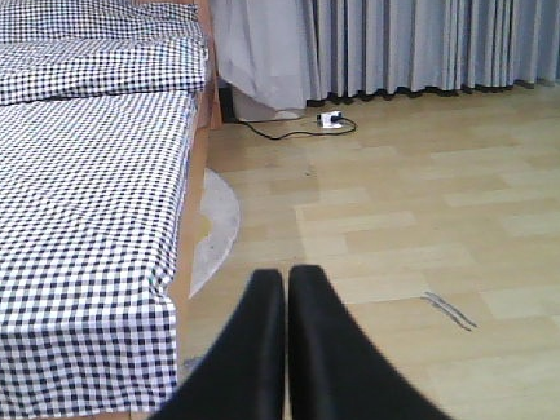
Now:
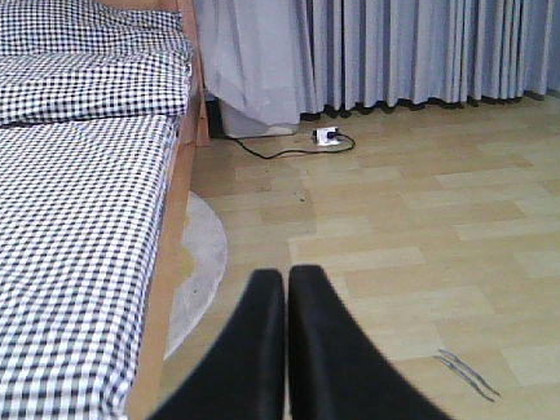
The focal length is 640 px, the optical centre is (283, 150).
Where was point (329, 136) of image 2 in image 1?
[332, 120]
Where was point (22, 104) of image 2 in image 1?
[61, 80]
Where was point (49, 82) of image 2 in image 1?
[84, 61]
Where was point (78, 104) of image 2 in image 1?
[110, 80]
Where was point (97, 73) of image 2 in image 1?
[126, 54]
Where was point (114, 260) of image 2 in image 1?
[154, 193]
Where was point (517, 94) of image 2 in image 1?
[509, 83]
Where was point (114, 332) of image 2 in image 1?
[157, 243]
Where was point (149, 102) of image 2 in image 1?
[172, 79]
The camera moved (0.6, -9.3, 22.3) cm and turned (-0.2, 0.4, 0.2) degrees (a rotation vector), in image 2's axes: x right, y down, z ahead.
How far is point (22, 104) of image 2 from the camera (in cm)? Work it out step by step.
Match in image 1: (61, 80)
Lens distortion: small
With the camera's turn undone = (61, 80) rotated by (0.2, -0.4, -0.2) degrees = (56, 78)
Parallax in x = 56 - 22 = 34 px
Pixels from centre = 56 - 283 = -227 px
Depth = (focal length * move right - pixels from centre * move ahead) / parallax = (640 * 0.6 - (-227) * 22.3) / 34 = (384 - (-5062.1)) / 34 = 5446.1 / 34 = 160.2 cm
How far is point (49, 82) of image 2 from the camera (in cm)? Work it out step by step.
Match in image 1: (84, 61)
Lens distortion: small
With the camera's turn undone = (84, 61) rotated by (0.2, -0.4, -0.2) degrees = (79, 59)
Parallax in x = 79 - 49 = 30 px
Pixels from centre = 79 - 283 = -204 px
Depth = (focal length * move right - pixels from centre * move ahead) / parallax = (640 * 0.6 - (-204) * 22.3) / 30 = (384 - (-4549.2)) / 30 = 4933.2 / 30 = 164.4 cm
